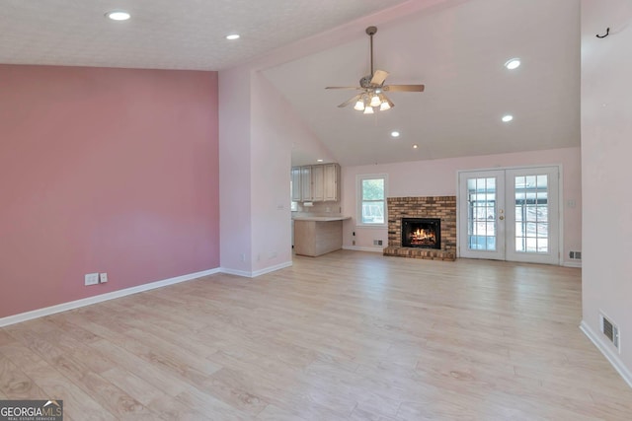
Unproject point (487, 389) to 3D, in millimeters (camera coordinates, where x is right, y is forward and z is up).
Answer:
(1096, 1923, -1150)

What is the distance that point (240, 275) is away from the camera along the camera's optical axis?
16.4ft

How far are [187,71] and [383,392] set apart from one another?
195 inches

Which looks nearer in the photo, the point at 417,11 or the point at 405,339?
the point at 405,339

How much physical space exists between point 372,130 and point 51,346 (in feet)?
18.6

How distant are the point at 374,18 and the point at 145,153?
3.47m

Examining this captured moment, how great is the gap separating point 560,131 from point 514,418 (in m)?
5.38

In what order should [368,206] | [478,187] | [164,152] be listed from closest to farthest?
[164,152] < [478,187] < [368,206]

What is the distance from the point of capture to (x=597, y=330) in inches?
97.9

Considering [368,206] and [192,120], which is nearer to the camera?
[192,120]

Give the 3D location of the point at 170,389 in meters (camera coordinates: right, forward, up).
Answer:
(-0.95, 1.95, -1.17)

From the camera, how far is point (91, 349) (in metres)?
2.51

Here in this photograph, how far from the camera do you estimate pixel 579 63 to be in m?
3.90

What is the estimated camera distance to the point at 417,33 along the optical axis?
3867mm

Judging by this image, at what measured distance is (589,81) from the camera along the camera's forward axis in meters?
2.57

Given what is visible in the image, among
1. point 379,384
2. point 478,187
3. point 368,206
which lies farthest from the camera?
point 368,206

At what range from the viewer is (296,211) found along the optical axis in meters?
8.84

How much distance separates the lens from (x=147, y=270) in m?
4.23

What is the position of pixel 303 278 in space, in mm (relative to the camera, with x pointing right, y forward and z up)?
(-199, 4848, -1099)

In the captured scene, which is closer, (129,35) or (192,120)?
(129,35)

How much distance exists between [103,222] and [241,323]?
7.41 feet

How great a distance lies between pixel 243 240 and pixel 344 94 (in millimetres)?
3026

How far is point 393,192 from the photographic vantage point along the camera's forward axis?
7344 millimetres
